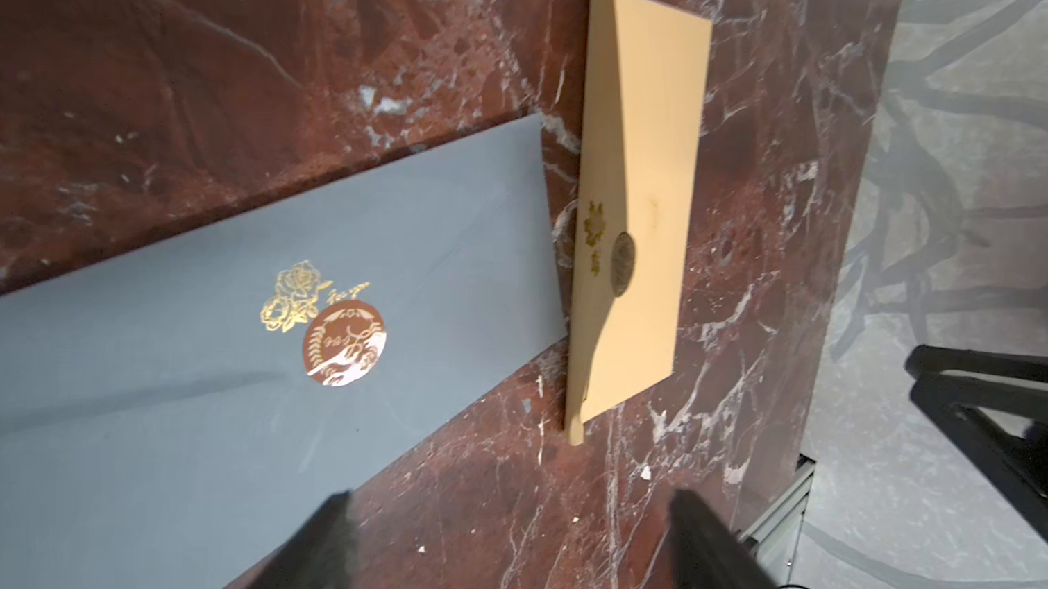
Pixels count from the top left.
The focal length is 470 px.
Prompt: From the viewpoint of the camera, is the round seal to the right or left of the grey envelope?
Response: right

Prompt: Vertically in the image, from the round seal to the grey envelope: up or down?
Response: down

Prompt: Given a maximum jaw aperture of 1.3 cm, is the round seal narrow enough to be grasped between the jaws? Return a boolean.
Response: false

